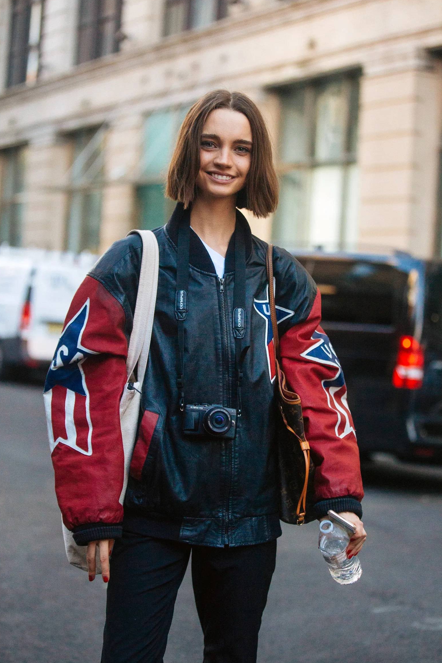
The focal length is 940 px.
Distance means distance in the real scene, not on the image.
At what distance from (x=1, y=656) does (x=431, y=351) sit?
15.2 ft

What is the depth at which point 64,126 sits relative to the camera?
24561 mm

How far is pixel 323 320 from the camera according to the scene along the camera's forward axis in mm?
7821

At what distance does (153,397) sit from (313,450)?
0.43 m

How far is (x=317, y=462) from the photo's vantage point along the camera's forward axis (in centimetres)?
239

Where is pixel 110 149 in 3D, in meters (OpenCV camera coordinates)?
(-2.65, -4.34, 22.49)

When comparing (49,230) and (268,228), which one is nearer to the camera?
(268,228)

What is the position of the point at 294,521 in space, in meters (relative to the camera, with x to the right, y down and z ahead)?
(0.19, 0.48, 2.38)

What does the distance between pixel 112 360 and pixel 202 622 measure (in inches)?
29.5

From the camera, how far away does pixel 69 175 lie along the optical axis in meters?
24.7

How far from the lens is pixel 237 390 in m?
2.31

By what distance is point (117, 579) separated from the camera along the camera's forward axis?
2.25 m

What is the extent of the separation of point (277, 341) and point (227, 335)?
6.9 inches

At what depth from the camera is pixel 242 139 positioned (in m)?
2.44

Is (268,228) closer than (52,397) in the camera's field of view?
No

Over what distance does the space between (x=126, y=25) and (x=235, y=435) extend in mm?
21395

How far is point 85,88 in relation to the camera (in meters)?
23.8

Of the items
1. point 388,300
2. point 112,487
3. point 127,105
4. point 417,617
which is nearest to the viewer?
point 112,487

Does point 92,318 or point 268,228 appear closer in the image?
point 92,318

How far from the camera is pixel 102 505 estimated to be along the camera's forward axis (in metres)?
2.19

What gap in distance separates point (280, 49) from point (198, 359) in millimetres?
16468

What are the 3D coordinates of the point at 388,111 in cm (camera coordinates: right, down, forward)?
(276, -361, 1549)

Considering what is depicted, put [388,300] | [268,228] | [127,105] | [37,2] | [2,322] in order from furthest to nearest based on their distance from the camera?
1. [37,2]
2. [127,105]
3. [268,228]
4. [2,322]
5. [388,300]
